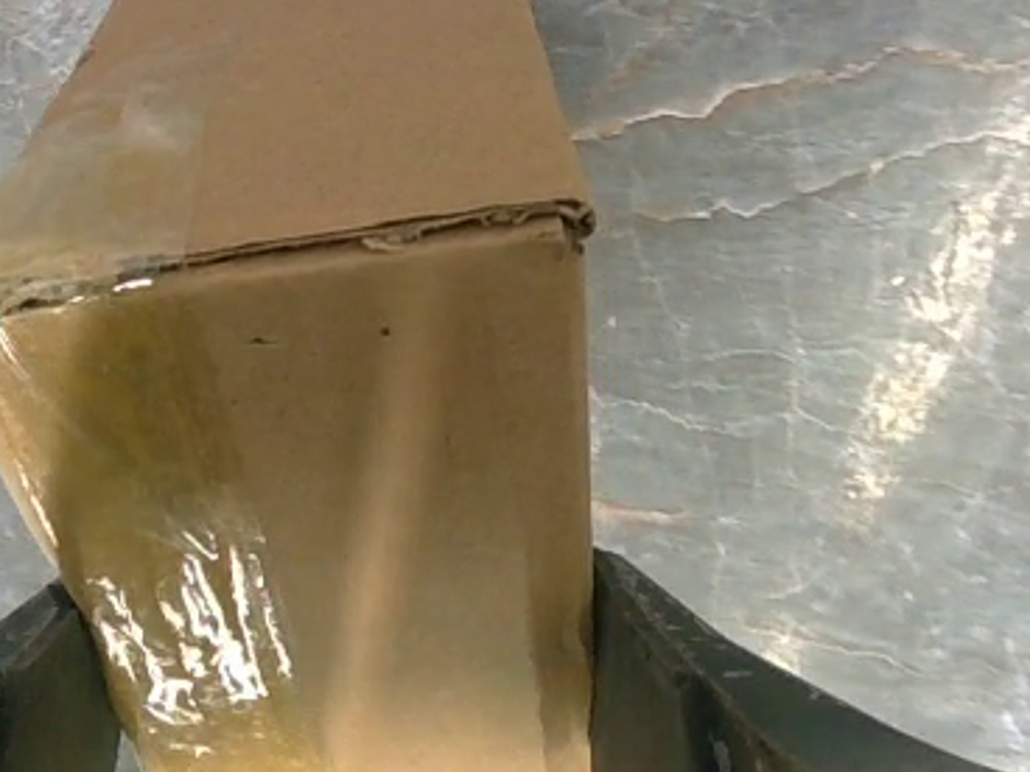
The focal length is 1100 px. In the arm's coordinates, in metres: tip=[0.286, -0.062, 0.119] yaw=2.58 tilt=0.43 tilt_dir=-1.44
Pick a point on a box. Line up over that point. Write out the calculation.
Box: pixel (253, 323)
Going straight down, the gripper lands at: (355, 588)
Offset right in the image ≈ -0.002 m
Offset up in the image ≈ 0.051 m
Image right, in the arm's axes = (cos(yaw), sin(yaw)) = (cos(2.58), sin(2.58)) = (-0.846, 0.533)
Image up, in the arm's axes = (-sin(yaw), cos(yaw)) = (-0.533, -0.846)
Move = offset right × image right + offset up × image up = -0.002 × (-0.846, 0.533) + 0.051 × (-0.533, -0.846) = (-0.025, -0.044) m
Goal = tip + move = (0.286, -0.062) + (-0.025, -0.044) = (0.261, -0.106) m
Length of the move = √((-0.025)² + (-0.044)²) = 0.051 m
Lined up before moving (within 0.02 m)? 0.051 ≥ 0.02, so no
